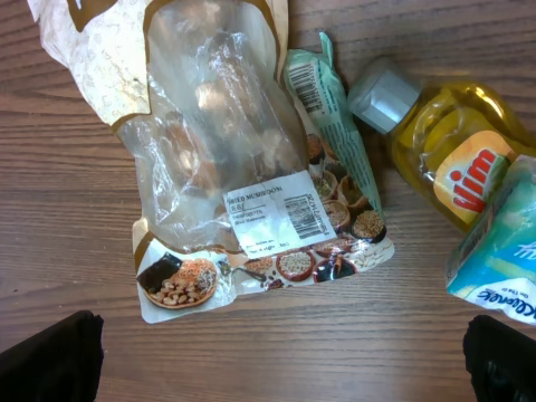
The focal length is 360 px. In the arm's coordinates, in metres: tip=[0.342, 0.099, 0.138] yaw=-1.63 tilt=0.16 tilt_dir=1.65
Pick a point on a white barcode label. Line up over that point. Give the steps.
White barcode label: at (277, 212)
Spot straight below the gripper: (321, 197)
Error right in the image ≈ -0.020 m
Error up in the image ≈ -0.010 m
Image right, in the arm's axes = (cos(yaw), sin(yaw)) = (cos(-1.63), sin(-1.63)) = (-0.059, -0.998)
Image up, in the arm's axes = (-sin(yaw), cos(yaw)) = (0.998, -0.059)
Move = error right × image right + error up × image up = -0.020 × (-0.059, -0.998) + (-0.010) × (0.998, -0.059) = (-0.009, 0.021) m
New position = tip + move = (0.342, 0.099) + (-0.009, 0.021) = (0.333, 0.120) m
Distance to move = √((-0.009)² + 0.021²) = 0.023 m
Lined up already (within 0.02 m)? 0.023 ≥ 0.02, so no
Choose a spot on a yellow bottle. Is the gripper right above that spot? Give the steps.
Yellow bottle: at (458, 137)
Spot straight below the gripper: (321, 197)
Error right in the image ≈ 0.061 m
Error up in the image ≈ 0.027 m
Image right, in the arm's axes = (cos(yaw), sin(yaw)) = (cos(-1.63), sin(-1.63)) = (-0.059, -0.998)
Image up, in the arm's axes = (-sin(yaw), cos(yaw)) = (0.998, -0.059)
Move = error right × image right + error up × image up = 0.061 × (-0.059, -0.998) + 0.027 × (0.998, -0.059) = (0.023, -0.062) m
New position = tip + move = (0.342, 0.099) + (0.023, -0.062) = (0.365, 0.037) m
Distance to move = √(0.023² + (-0.062)²) = 0.066 m
Lined up (within 0.02 m)? 0.066 ≥ 0.02, so no
